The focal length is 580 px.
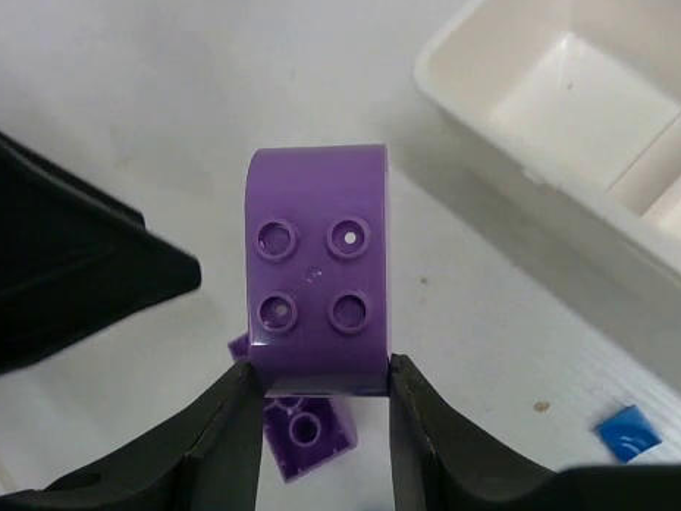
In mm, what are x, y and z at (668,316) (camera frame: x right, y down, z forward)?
(120, 22, 209)

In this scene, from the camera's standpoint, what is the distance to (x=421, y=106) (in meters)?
0.280

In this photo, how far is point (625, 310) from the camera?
22.3cm

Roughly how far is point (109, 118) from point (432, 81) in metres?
0.209

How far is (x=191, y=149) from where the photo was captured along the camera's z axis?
31.4 cm

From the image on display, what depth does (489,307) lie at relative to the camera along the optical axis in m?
0.239

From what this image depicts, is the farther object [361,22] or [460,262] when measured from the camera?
[361,22]

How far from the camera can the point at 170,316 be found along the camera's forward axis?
285 mm

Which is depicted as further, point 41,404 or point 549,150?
point 41,404

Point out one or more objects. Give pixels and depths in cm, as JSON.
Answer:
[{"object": "curved purple brick", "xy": [317, 267], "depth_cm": 13.3}, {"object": "white tray", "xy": [536, 179], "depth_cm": 19.7}]

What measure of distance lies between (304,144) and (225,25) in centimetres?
9.8

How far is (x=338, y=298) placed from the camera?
130mm

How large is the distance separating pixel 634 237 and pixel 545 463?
0.095 m

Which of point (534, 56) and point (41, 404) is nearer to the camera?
point (534, 56)

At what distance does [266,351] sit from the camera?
13.4 cm

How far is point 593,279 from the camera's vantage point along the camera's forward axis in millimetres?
230

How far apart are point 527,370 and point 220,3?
26.5cm

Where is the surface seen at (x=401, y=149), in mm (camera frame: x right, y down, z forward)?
(29, -50, 276)
